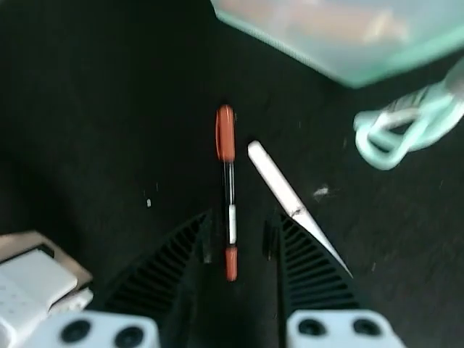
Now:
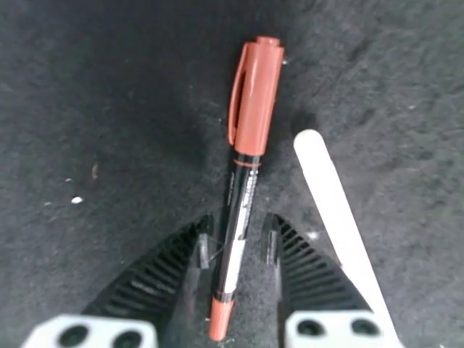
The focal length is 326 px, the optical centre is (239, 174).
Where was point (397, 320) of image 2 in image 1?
[342, 249]
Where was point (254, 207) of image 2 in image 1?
[238, 190]
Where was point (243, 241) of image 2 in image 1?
[234, 205]
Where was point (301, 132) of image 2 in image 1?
[250, 143]
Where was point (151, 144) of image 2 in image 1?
[181, 166]
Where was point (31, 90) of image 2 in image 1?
[126, 151]
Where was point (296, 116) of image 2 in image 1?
[247, 139]
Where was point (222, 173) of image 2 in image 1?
[218, 174]
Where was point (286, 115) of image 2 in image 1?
[242, 139]
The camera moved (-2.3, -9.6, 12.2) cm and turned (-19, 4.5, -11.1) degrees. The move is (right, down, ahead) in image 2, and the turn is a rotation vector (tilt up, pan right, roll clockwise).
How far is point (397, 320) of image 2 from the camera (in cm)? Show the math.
Match in image 1: (342, 249)
Lens distortion: small
Corrected for the turn = (342, 249) rotated by (19, -4.5, 11.1) degrees = (307, 155)
Shift in y = 155 − 320 = -165 px
Pixels from centre = 155 − 174 = -19 px
Depth = (focal length × move down − pixels from centre × move ahead) / shift = (326 × (-9.6) − (-19) × 12.2) / (-165) = (-3129.6 − (-231.8)) / (-165) = -2897.8 / (-165) = 17.6 cm
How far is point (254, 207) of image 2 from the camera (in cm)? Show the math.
Match in image 1: (238, 190)
Lens distortion: small
Corrected for the turn = (238, 190) rotated by (19, -4.5, 11.1) degrees = (219, 77)
Shift in y = 77 − 207 = -130 px
Pixels from centre = 77 − 174 = -97 px
Depth = (focal length × move down − pixels from centre × move ahead) / shift = (326 × (-9.6) − (-97) × 12.2) / (-130) = (-3129.6 − (-1183.4)) / (-130) = -1946.2 / (-130) = 15.0 cm
